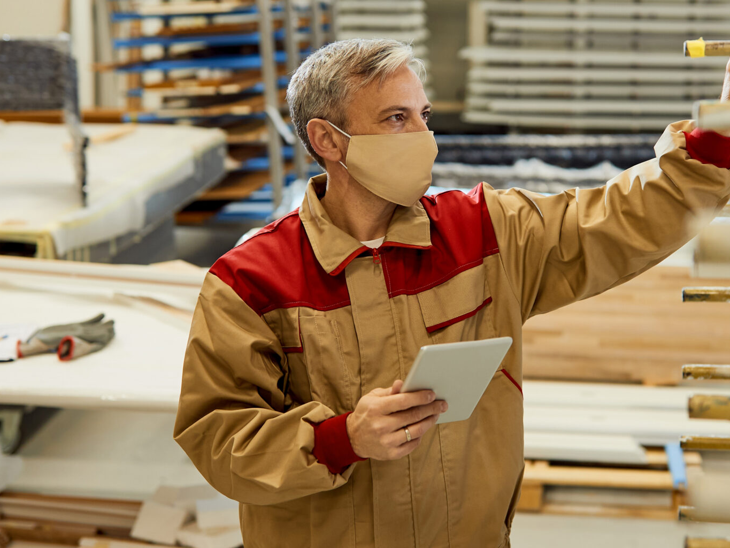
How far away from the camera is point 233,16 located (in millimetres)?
6462

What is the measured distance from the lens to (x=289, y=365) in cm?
183

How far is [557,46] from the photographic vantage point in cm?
766

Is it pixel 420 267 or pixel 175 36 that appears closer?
pixel 420 267

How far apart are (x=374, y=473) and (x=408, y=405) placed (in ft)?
1.01

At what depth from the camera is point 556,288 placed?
1.95 meters

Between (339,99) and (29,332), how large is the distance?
187cm

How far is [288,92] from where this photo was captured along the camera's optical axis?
202 centimetres

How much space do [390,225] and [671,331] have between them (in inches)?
105

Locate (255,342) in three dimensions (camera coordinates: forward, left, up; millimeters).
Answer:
(1710, 200, -127)

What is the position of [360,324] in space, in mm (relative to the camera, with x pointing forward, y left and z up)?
(1764, 7, -97)

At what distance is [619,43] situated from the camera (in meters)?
7.49

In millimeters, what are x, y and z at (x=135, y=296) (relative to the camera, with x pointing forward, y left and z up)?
(3529, 858, -84)

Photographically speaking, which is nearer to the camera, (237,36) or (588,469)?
(588,469)

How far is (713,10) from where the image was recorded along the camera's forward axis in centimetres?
708

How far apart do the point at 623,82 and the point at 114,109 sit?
414cm

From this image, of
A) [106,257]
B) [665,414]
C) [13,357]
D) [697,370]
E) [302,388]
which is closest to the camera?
[697,370]

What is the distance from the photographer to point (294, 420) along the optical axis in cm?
167

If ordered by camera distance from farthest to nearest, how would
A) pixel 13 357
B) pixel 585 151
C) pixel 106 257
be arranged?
pixel 585 151, pixel 106 257, pixel 13 357

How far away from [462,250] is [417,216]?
12 centimetres

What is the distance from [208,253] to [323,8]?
2.67 meters

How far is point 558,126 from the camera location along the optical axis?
27.5 ft

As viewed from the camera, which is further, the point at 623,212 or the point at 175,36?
the point at 175,36
